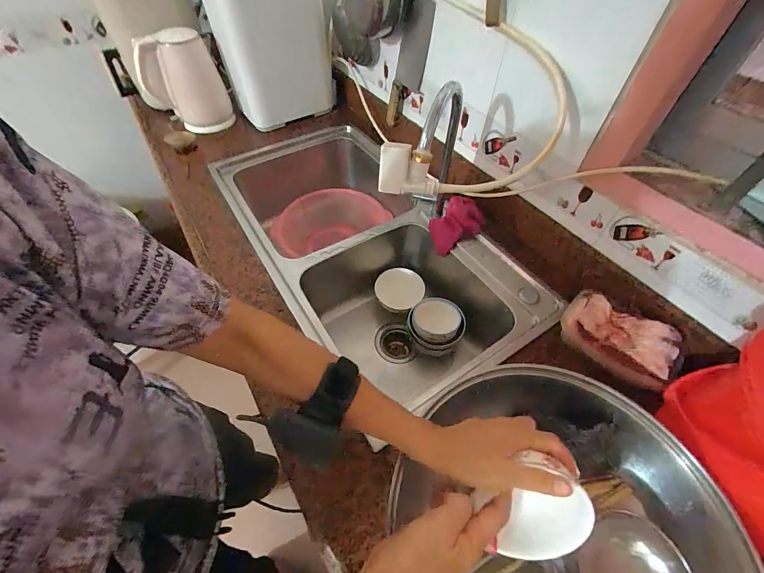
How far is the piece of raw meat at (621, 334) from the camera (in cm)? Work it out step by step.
Opposite edges: (561, 316), (676, 370)
Physical size ~ 19.5 cm
Size in pixels = sqrt((676 - 561)**2 + (370 - 316)**2) = 127 px
Focal length ~ 330 px
Depth = focal length * physical size / size in pixels = 330 * 19.5 / 127 = 50.7 cm
